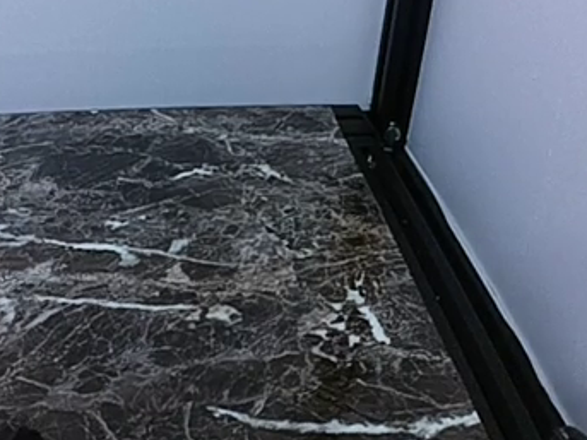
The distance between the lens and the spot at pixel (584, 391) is 0.29 metres.
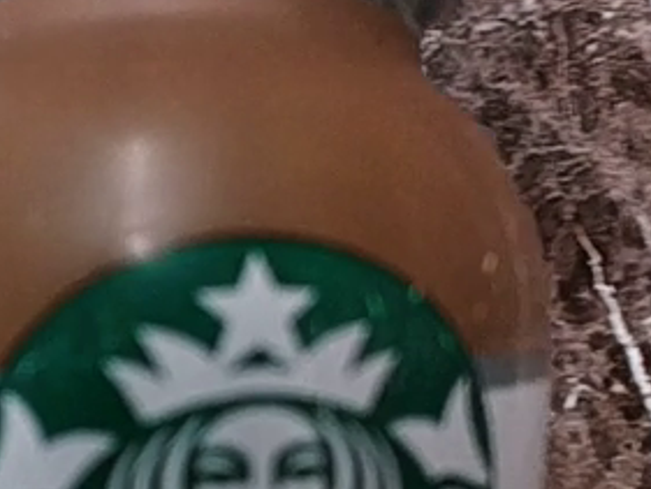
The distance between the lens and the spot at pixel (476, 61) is 0.47 metres.
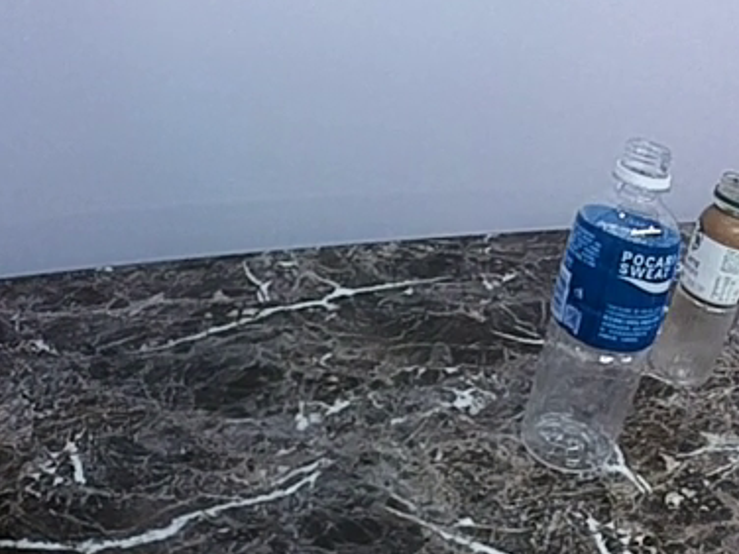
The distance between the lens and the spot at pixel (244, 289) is 0.57 metres.
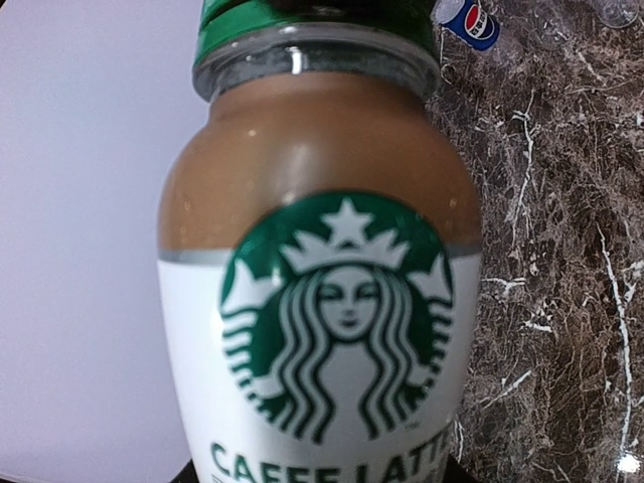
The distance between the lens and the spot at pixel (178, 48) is 0.60 metres.
